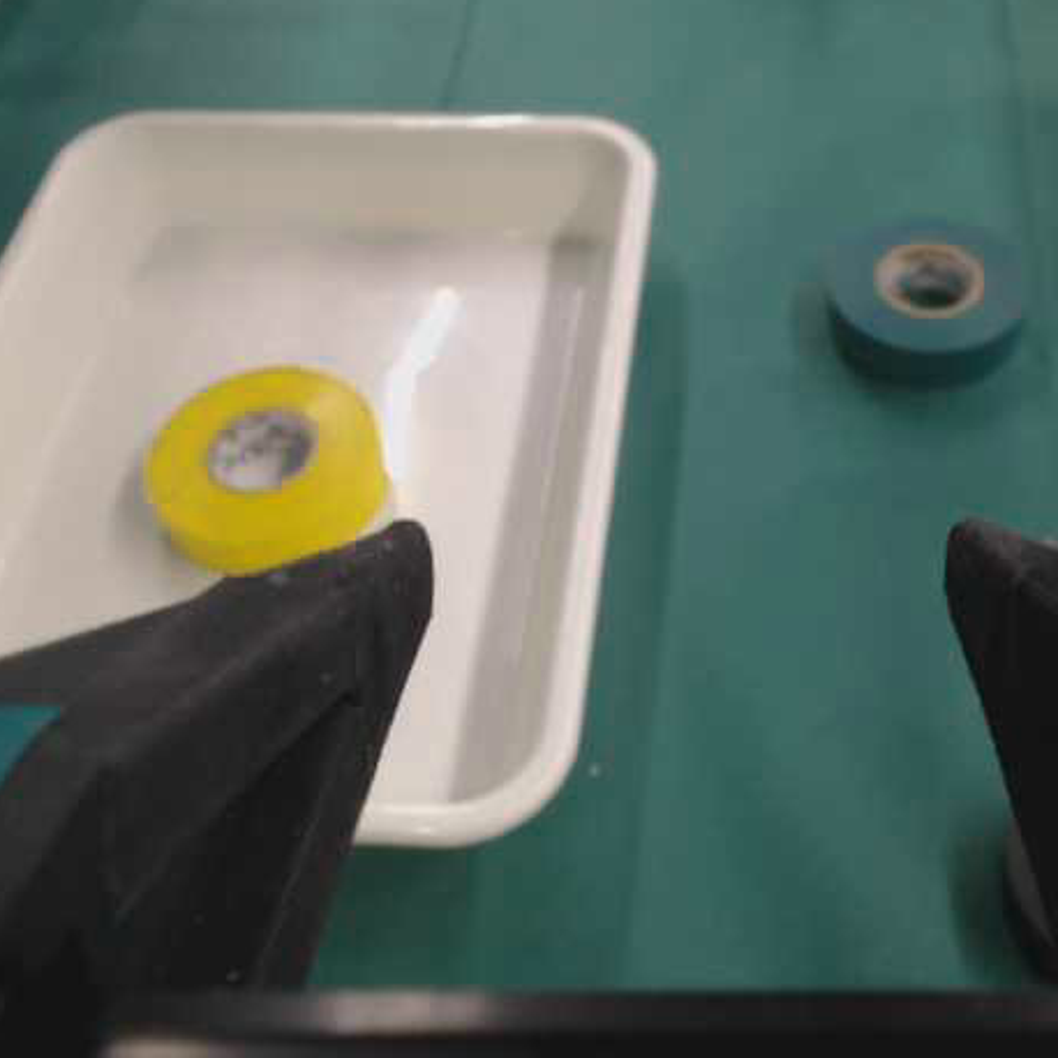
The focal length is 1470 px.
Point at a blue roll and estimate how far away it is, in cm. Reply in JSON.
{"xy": [927, 294], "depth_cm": 54.9}
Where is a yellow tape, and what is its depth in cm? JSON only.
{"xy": [264, 474], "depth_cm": 47.9}
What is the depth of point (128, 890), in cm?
9.2
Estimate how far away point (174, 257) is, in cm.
57.9
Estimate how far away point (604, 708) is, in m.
0.441
